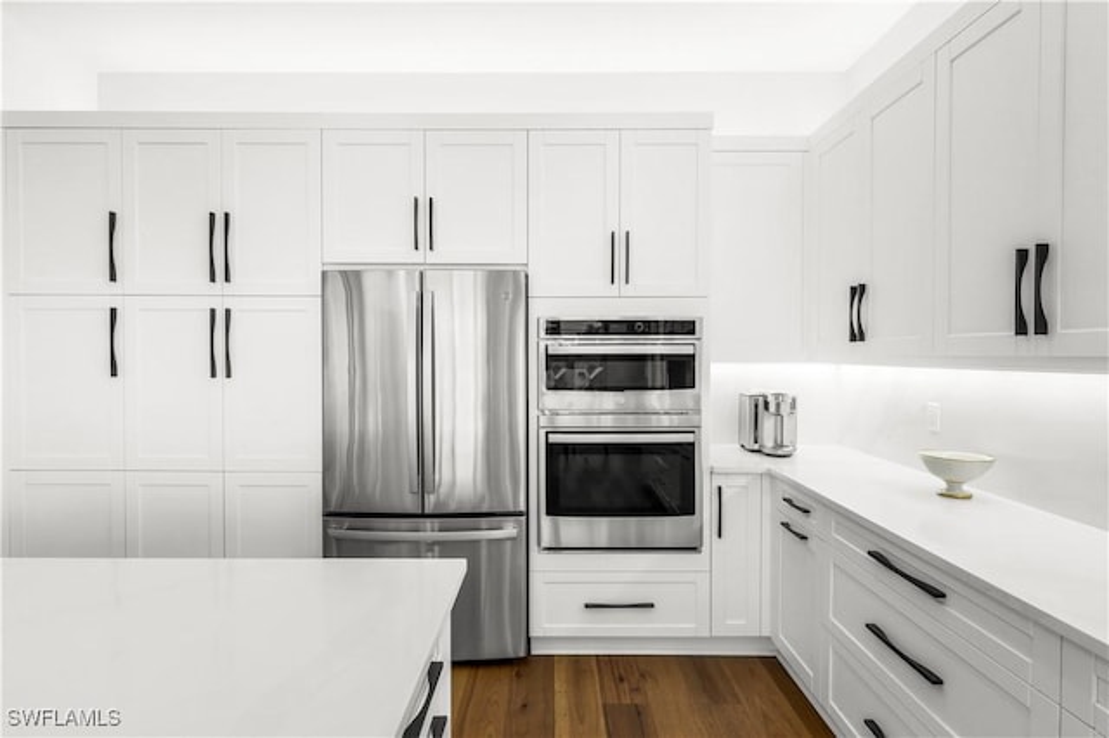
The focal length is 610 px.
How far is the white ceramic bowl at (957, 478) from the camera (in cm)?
203.1
